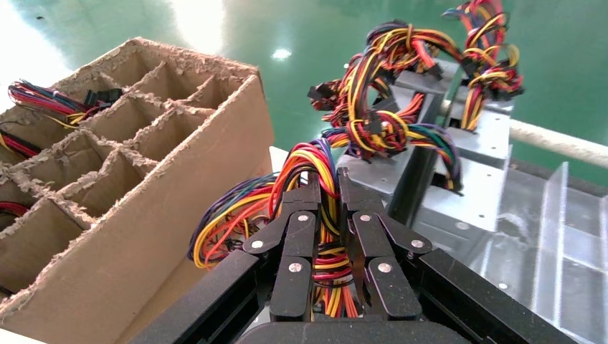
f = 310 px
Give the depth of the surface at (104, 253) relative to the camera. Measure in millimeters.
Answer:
Estimated at 305 millimeters.
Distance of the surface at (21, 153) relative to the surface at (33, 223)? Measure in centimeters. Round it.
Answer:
Roughly 15 centimeters in a straight line.
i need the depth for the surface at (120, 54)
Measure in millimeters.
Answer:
About 513 millimeters from the camera.
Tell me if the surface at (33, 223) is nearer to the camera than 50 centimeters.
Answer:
yes
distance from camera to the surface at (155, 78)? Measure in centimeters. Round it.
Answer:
50 centimeters from the camera.
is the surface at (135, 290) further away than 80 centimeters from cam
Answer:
no
